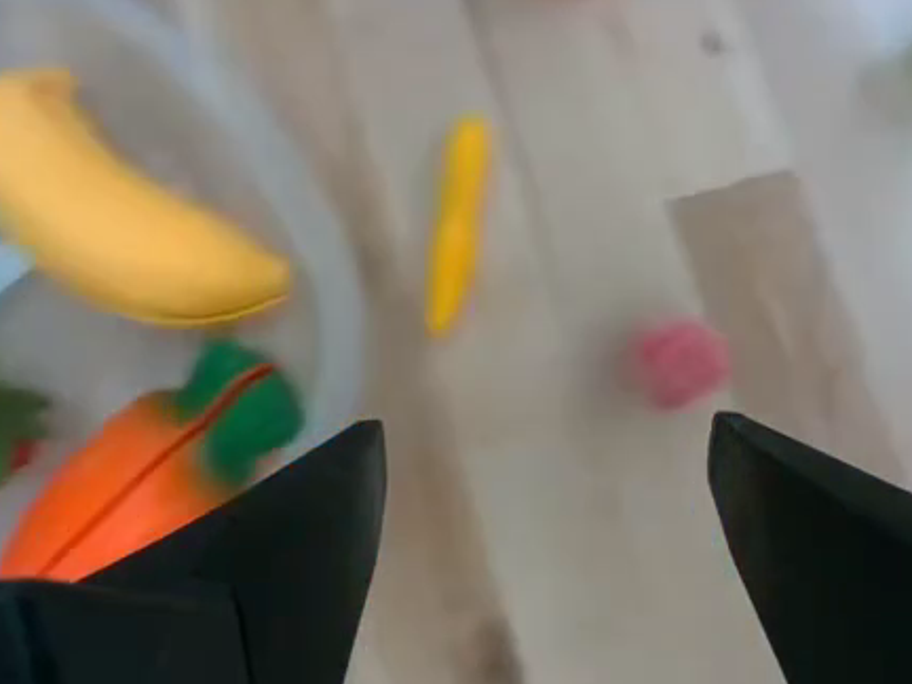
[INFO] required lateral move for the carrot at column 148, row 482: Left.
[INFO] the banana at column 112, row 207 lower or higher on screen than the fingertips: Higher.
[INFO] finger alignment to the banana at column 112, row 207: Left by 10.3 centimeters, up by 2.6 centimeters.
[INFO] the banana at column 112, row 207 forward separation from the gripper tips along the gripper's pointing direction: 7.3 centimeters.
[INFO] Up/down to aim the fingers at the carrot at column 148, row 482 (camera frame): Down.
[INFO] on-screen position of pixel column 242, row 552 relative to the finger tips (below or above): Below.
